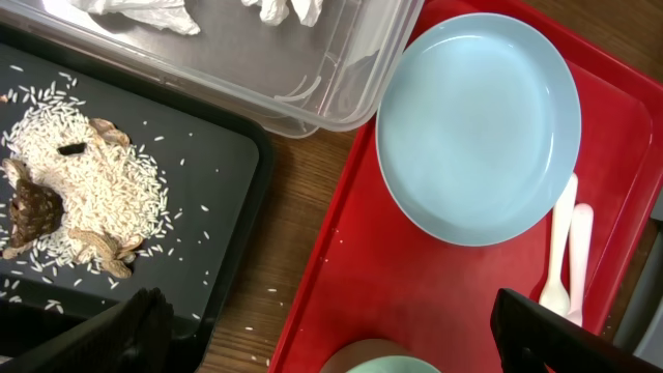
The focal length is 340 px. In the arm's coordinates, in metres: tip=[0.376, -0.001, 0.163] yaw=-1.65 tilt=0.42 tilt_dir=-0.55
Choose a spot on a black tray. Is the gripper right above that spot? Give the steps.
Black tray: at (229, 146)
Where the gripper would land: (287, 211)
Error right in the picture ~ -0.042 m
Error up in the picture ~ 0.050 m
Picture right, in the arm's axes = (cos(yaw), sin(yaw)) = (cos(-1.65), sin(-1.65)) = (-0.079, -0.997)
Picture up, in the arm's axes = (-sin(yaw), cos(yaw)) = (0.997, -0.079)
Move = error right * picture right + error up * picture up = -0.042 * (-0.079, -0.997) + 0.050 * (0.997, -0.079) = (0.053, 0.038) m
Target = tip + move = (0.376, -0.001) + (0.053, 0.038) = (0.429, 0.037) m
Length of the move = sqrt(0.053**2 + 0.038**2) = 0.065 m
Lined up (within 0.02 m)? 0.065 >= 0.02, so no
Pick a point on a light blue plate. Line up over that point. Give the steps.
Light blue plate: at (480, 112)
Where the gripper would land: (287, 211)
Error right in the picture ~ 0.163 m
Error up in the picture ~ 0.083 m
Picture right, in the arm's axes = (cos(yaw), sin(yaw)) = (cos(-1.65), sin(-1.65)) = (-0.079, -0.997)
Picture up, in the arm's axes = (-sin(yaw), cos(yaw)) = (0.997, -0.079)
Move = error right * picture right + error up * picture up = 0.163 * (-0.079, -0.997) + 0.083 * (0.997, -0.079) = (0.070, -0.169) m
Target = tip + move = (0.376, -0.001) + (0.070, -0.169) = (0.446, -0.170) m
Length of the move = sqrt(0.070**2 + (-0.169)**2) = 0.183 m
Lined up before the move (within 0.02 m)? 0.183 >= 0.02, so no
